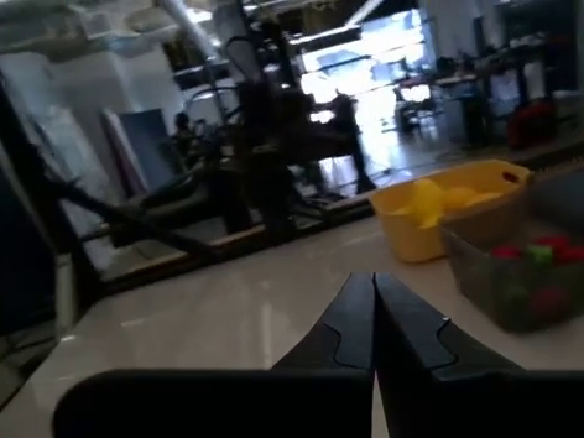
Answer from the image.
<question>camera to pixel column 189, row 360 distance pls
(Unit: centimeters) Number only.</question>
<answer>47</answer>
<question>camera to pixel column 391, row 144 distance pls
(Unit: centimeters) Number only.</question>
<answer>466</answer>
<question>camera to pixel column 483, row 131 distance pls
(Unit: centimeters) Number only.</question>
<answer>422</answer>
